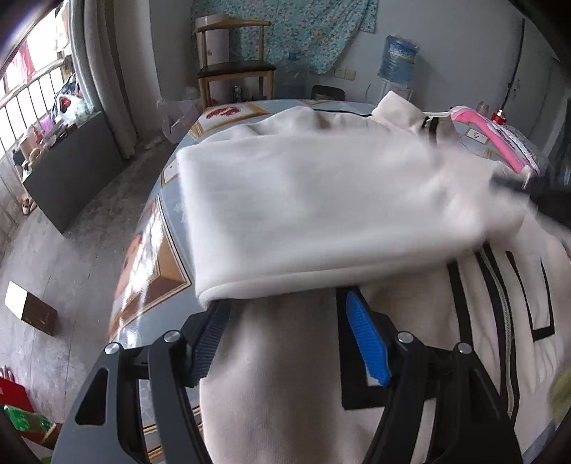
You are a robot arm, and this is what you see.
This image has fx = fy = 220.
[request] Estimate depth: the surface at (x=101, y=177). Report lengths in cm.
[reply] 84.9 cm
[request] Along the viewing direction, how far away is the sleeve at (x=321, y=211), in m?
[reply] 0.137 m
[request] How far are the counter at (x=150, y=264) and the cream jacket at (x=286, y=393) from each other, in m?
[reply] 0.137 m
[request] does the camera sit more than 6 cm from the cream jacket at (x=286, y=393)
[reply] yes
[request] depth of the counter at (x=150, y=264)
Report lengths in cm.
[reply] 15.2 cm
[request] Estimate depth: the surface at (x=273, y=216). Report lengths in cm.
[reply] 13.1 cm
